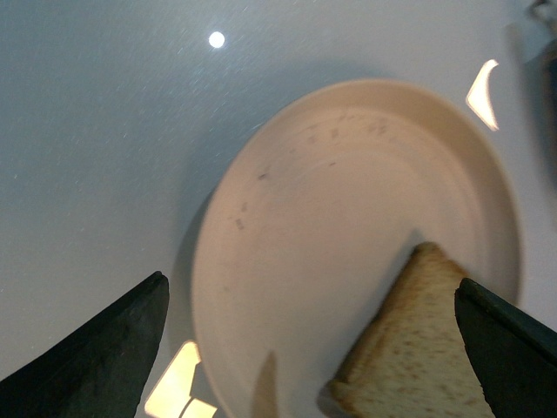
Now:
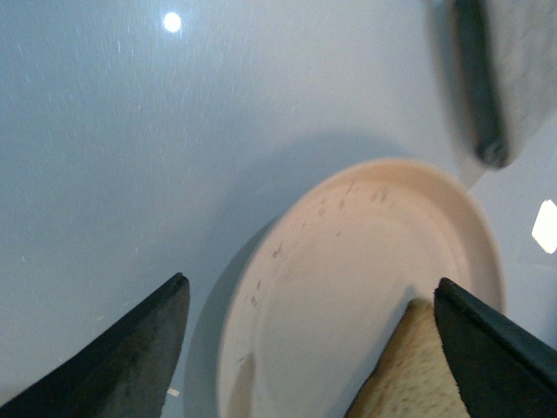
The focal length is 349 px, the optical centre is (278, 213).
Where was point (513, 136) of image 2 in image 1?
out of view
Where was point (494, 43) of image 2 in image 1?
out of view
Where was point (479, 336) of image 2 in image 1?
on the gripper
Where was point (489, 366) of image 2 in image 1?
on the gripper
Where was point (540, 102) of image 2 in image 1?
out of view
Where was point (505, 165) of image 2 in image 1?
out of view
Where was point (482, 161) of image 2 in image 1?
out of view
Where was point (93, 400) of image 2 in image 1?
on the gripper
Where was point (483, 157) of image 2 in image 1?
out of view
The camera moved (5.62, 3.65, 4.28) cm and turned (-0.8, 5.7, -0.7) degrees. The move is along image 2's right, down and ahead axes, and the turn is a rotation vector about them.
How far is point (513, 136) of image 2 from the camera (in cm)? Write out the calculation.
Same point in image 1: out of view, so can't triangulate
Depth by eye ≈ 25.1 cm
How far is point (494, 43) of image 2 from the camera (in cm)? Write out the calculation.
Same point in image 1: out of view, so can't triangulate
Depth by eye ≈ 23.6 cm
